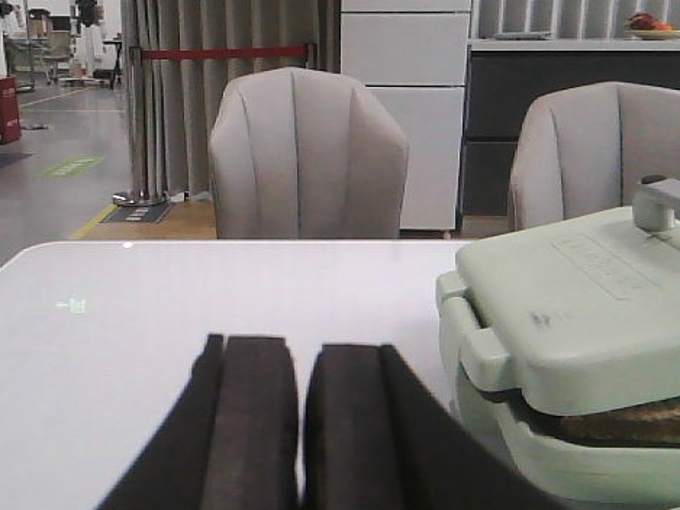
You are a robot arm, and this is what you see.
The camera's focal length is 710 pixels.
### When you look at this photo, can you tell me which of the two, point <667, 213> or point <653, 90>, is positioned farther away from the camera that took it?
(A) point <653, 90>
(B) point <667, 213>
(A)

### When you look at this photo, can you tell me which of the two, point <387, 36> or point <612, 318>, is positioned farther away from the camera that took it?
(A) point <387, 36>
(B) point <612, 318>
(A)

### When you look at this photo, can you tell me which of the two, point <300, 220> or point <313, 381>, is positioned farther away from the camera that took it?
(A) point <313, 381>
(B) point <300, 220>
(B)

### Kindly provide the distance between point <583, 433> and point <653, 90>.
(A) 46.9 inches
(B) 21.9 inches
(C) 10.2 inches
(A)

### how far apart point <667, 213> and point <300, 220>
(A) 35.7 inches
(B) 52.4 inches
(B)

### How far away from the viewer does point <583, 433> sit?
(A) 15.4 inches
(B) 24.3 inches
(A)

### Next, the distance between point <387, 36> and point <313, 381>.
(A) 205.8 inches
(B) 331.3 inches
(C) 127.8 inches
(C)

